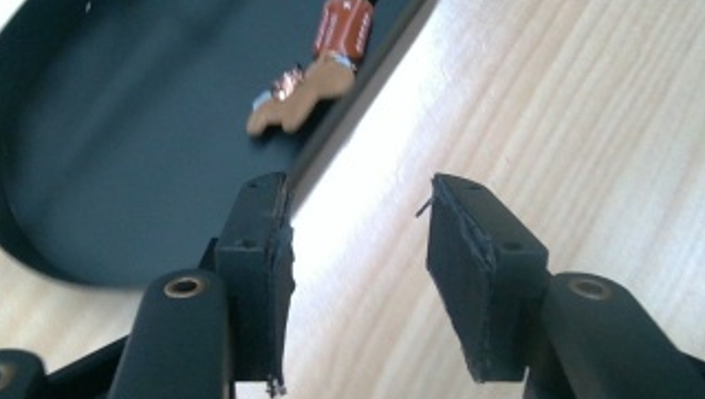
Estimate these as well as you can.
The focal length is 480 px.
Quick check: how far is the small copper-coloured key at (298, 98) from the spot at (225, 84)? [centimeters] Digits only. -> 4.8
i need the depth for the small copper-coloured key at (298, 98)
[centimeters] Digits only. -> 22.5
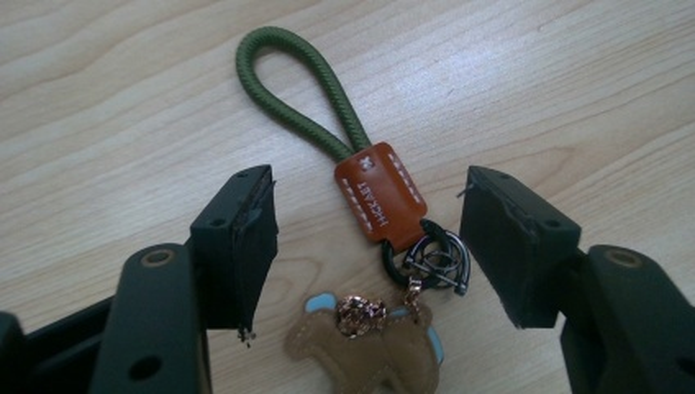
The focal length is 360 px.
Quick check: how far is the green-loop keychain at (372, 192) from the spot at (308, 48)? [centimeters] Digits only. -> 6.4
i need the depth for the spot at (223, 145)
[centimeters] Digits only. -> 14.3
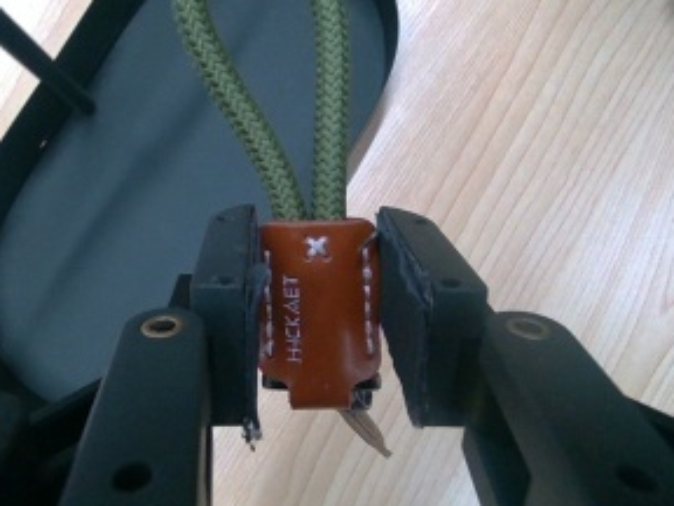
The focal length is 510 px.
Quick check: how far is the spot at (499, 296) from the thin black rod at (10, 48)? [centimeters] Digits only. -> 25.8
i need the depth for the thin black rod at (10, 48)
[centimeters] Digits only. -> 19.7
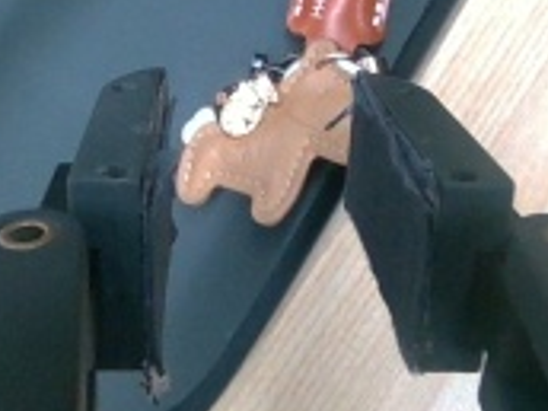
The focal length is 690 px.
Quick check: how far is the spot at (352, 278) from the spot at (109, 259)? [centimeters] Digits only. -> 12.2
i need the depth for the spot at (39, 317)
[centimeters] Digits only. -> 6.4
